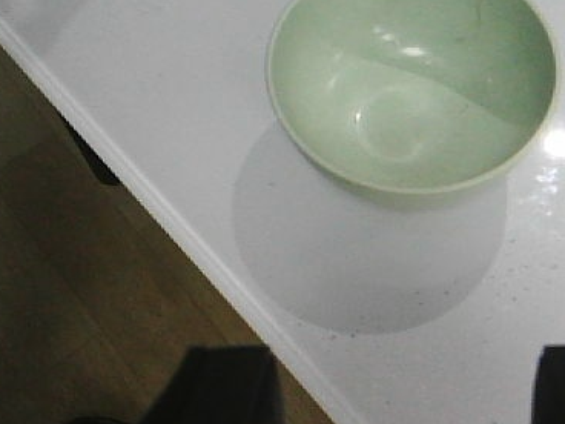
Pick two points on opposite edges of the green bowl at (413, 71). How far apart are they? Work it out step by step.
Real size ≈ 12.9 cm
Opposite edges: (267, 72), (556, 72)
Apparent size = 556 − 267 = 289 px
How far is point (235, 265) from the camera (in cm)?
36.1
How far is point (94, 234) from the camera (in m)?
1.193
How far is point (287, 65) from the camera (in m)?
0.352
